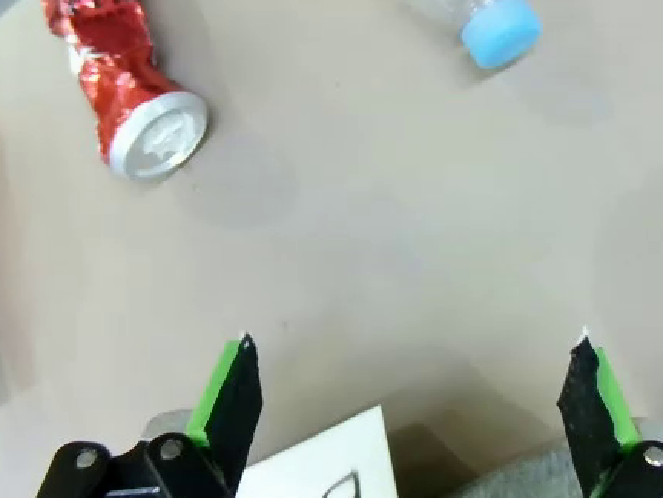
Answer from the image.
distance camera to the dented shiny red can seen at (120, 63) (cm) ... 25.4
dist the spot at pixel (326, 226) to the dented shiny red can seen at (120, 63) (cm) ... 13.2
estimated depth of the spot at pixel (151, 497) (cm) ... 9.2
